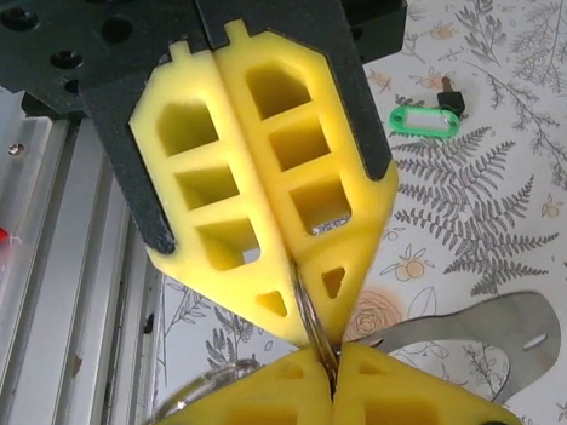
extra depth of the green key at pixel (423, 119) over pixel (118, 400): 6.5 cm.
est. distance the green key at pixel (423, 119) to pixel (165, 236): 26.5 cm.
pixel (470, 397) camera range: 6.8 cm.
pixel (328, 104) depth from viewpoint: 8.8 cm.
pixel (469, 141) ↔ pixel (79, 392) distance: 27.9 cm.
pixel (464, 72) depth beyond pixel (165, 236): 25.5 cm.
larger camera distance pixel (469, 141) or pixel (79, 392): Pixel (469, 141).
